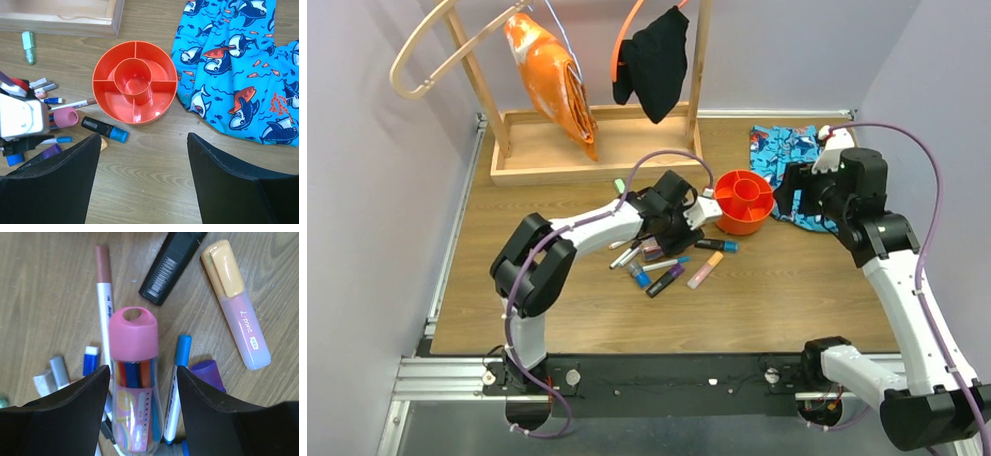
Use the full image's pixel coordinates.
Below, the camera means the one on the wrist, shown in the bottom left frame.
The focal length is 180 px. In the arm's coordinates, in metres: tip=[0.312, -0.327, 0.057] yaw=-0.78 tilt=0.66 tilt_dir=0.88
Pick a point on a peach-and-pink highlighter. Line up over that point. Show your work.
Peach-and-pink highlighter: pixel (235, 302)
Where the gripper would land: (143, 369)
Gap right in the picture: about 0.077 m
Gap up in the picture: about 0.053 m
Picture right, in the arm's axes = (cos(yaw), sin(yaw)) = (cos(-0.78), sin(-0.78)) = (0.711, -0.703)
Picture up, in the arm's axes = (-sin(yaw), cos(yaw)) = (0.703, 0.711)
Move = gap right * picture right + gap up * picture up = 0.077 * (0.711, -0.703) + 0.053 * (0.703, 0.711) = (0.092, -0.016) m
Goal = tip + move = (0.312, -0.327) + (0.092, -0.016) = (0.404, -0.343) m
Distance to move = sqrt(0.092^2 + (-0.016)^2) = 0.093 m
Already lined up (within 0.02 m)? 0.093 >= 0.02, so no
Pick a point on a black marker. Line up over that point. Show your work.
Black marker: pixel (170, 267)
Where the gripper would land: (143, 369)
Gap right in the picture: about 0.022 m
Gap up in the picture: about 0.082 m
Picture right, in the arm's axes = (cos(yaw), sin(yaw)) = (cos(-0.78), sin(-0.78)) = (0.711, -0.703)
Picture up, in the arm's axes = (-sin(yaw), cos(yaw)) = (0.703, 0.711)
Move = gap right * picture right + gap up * picture up = 0.022 * (0.711, -0.703) + 0.082 * (0.703, 0.711) = (0.073, 0.043) m
Goal = tip + move = (0.312, -0.327) + (0.073, 0.043) = (0.385, -0.284) m
Distance to move = sqrt(0.073^2 + 0.043^2) = 0.085 m
Already lined up (within 0.02 m)? 0.085 >= 0.02, so no
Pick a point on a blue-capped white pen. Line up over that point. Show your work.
Blue-capped white pen: pixel (182, 351)
Where the gripper would land: (143, 369)
Gap right in the picture: about 0.035 m
Gap up in the picture: about 0.008 m
Picture right, in the arm's axes = (cos(yaw), sin(yaw)) = (cos(-0.78), sin(-0.78)) = (0.711, -0.703)
Picture up, in the arm's axes = (-sin(yaw), cos(yaw)) = (0.703, 0.711)
Move = gap right * picture right + gap up * picture up = 0.035 * (0.711, -0.703) + 0.008 * (0.703, 0.711) = (0.031, -0.019) m
Goal = tip + move = (0.312, -0.327) + (0.031, -0.019) = (0.343, -0.346) m
Distance to move = sqrt(0.031^2 + (-0.019)^2) = 0.036 m
Already lined up (within 0.02 m)? 0.036 >= 0.02, so no
